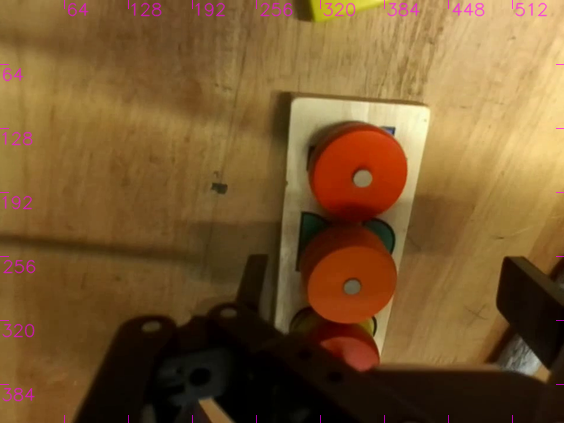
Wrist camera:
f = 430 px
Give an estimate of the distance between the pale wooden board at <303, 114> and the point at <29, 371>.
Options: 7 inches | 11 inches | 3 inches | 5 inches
7 inches
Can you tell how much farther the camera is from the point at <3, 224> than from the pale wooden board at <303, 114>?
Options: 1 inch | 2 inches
1 inch
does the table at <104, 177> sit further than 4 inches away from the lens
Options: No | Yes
Yes
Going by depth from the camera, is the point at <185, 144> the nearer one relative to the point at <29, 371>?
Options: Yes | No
Yes
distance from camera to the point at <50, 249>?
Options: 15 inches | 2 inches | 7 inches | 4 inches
7 inches
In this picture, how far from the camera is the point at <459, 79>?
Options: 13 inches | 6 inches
6 inches
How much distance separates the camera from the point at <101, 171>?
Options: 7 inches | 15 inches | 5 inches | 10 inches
7 inches
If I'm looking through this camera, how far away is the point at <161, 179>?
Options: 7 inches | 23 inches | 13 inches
7 inches
